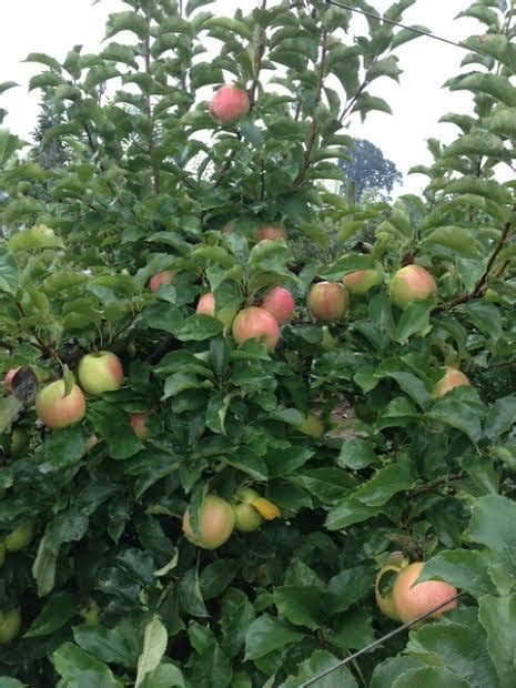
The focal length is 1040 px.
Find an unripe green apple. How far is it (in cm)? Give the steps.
Pixel: (420, 594)
Endpoints: (393, 588), (456, 603)
Span in pixels = sqrt((456 - 393)^2 + (603 - 588)^2) = 65 px
Physical span ≈ 8.2 cm
Distance = focal length * physical span / span in pixels = 1040 * 8.2 / 65 = 131.2 cm
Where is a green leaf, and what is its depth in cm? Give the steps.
Pixel: (151, 649)
Endpoints: (138, 687), (158, 617)
Span in pixels = sqrt((158 - 138)^2 + (687 - 617)^2) = 73 px
Physical span ≈ 9.1 cm
Distance = focal length * physical span / span in pixels = 1040 * 9.1 / 73 = 129.6 cm
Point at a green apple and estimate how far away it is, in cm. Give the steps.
Pixel: (100, 373)
Endpoints: (79, 381), (121, 364)
Span in pixels = sqrt((121 - 79)^2 + (381 - 364)^2) = 45 px
Physical span ≈ 6.5 cm
Distance = focal length * physical span / span in pixels = 1040 * 6.5 / 45 = 150.2 cm
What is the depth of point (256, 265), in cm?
143.9
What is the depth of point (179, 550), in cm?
156.7
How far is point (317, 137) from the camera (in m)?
1.745
